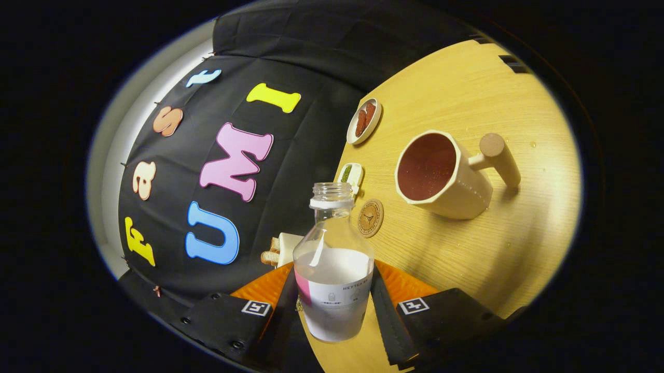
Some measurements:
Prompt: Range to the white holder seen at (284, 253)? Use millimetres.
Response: Its depth is about 364 mm.

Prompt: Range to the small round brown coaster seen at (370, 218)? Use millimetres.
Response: Its depth is about 371 mm.

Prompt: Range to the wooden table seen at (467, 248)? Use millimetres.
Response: Its depth is about 153 mm.

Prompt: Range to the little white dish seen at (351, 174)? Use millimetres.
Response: Its depth is about 470 mm.

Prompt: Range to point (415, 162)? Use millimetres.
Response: Its depth is about 172 mm.

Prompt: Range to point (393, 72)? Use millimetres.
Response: Its depth is about 713 mm.

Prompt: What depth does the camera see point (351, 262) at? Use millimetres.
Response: Roughly 100 mm from the viewpoint.

